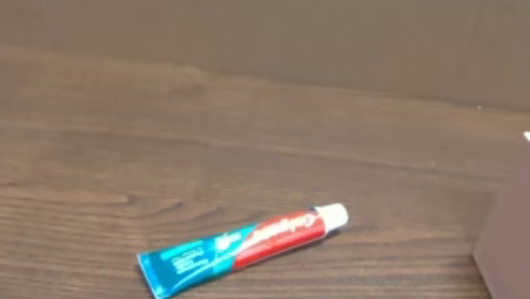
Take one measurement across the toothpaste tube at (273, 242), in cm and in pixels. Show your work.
Real size ≈ 14.0 cm
Opposite edges: (145, 278), (343, 224)
Apparent size = √((343 − 145)² + (278 − 224)²) = 205 px
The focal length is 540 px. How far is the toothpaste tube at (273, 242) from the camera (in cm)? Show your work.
Depth = focal length × real size / apparent size = 540 × 14.0 / 205 = 36.9 cm
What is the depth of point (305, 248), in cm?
37.4
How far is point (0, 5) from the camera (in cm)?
57.4
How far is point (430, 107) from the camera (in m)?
0.610
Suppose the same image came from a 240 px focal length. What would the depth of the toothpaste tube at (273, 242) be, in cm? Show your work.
Depth = focal length × real size / apparent size = 240 × 14.0 / 205 = 16.4 cm
